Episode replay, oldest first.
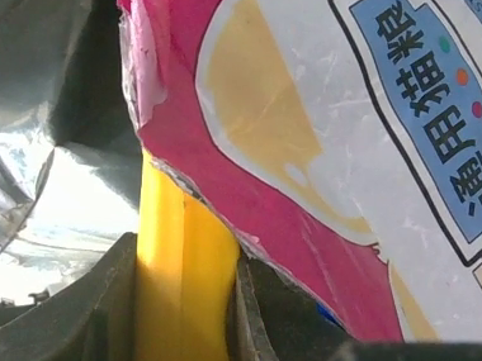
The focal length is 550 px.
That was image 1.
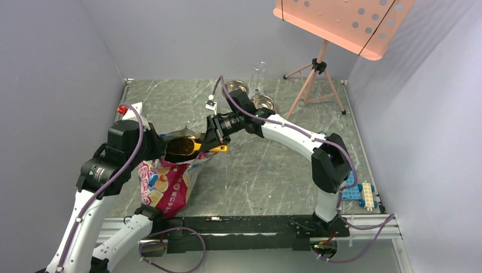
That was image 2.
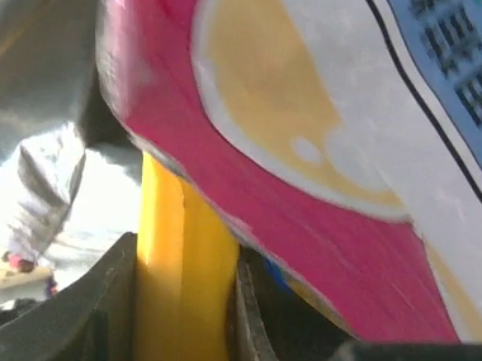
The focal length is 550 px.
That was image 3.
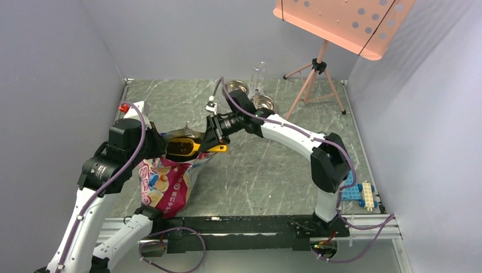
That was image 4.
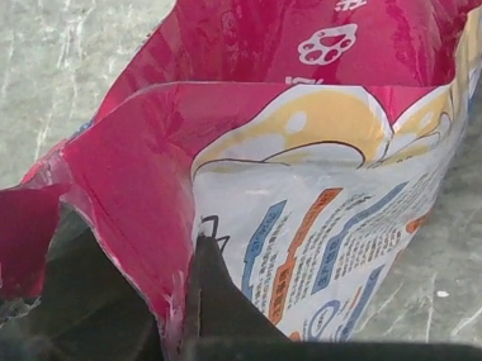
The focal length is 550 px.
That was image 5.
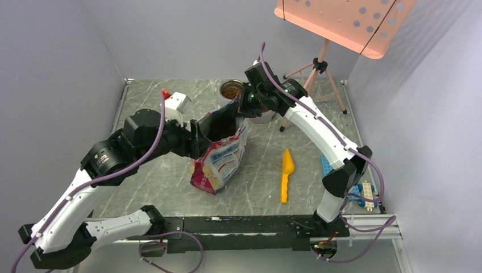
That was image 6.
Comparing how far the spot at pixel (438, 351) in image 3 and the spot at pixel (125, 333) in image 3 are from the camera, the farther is the spot at pixel (125, 333) in image 3.
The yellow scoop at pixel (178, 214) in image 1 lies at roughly 117 mm from the camera.
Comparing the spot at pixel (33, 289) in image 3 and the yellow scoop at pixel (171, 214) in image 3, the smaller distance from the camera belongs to the yellow scoop at pixel (171, 214) in image 3.
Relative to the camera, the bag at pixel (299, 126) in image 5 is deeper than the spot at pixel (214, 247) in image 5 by 22 mm.
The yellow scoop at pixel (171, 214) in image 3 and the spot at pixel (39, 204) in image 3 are 95 mm apart.
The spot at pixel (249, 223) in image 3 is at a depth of 107 mm.
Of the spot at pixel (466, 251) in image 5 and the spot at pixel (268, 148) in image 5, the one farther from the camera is the spot at pixel (466, 251) in image 5.
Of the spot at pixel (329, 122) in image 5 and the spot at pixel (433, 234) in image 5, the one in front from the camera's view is the spot at pixel (329, 122) in image 5.
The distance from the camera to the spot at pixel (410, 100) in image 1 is 119 mm.
